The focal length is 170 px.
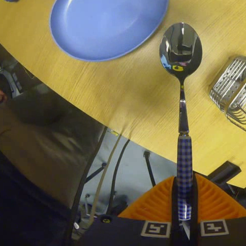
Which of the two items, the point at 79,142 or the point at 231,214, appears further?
the point at 79,142

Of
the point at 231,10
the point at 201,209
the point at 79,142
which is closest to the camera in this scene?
the point at 201,209

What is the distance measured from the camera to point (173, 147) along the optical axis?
328 mm

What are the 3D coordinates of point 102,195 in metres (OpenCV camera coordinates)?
(-0.257, 0.794, 1.491)

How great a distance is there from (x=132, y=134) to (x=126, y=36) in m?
0.205

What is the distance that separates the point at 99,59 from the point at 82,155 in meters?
0.303

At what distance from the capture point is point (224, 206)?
0.244 ft

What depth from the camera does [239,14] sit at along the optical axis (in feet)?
0.555

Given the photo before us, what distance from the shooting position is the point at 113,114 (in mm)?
315

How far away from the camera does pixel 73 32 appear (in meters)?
0.244

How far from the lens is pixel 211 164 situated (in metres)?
0.337

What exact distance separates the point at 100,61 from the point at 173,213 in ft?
0.876

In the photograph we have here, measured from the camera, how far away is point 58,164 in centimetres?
36.2

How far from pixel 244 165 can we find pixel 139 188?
1191 millimetres

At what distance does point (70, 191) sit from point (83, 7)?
41.7 cm

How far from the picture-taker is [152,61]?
0.821ft

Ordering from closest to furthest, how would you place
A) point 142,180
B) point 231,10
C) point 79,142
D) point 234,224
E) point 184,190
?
point 234,224
point 184,190
point 231,10
point 79,142
point 142,180

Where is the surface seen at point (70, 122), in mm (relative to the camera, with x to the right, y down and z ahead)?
(-158, 0, 482)

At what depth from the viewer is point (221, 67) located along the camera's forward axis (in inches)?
8.95

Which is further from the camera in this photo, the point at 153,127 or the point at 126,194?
the point at 126,194

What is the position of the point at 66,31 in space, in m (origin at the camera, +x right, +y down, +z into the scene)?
(-0.118, -0.172, 0.243)

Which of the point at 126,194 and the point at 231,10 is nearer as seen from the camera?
the point at 231,10

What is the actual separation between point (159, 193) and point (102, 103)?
231 millimetres
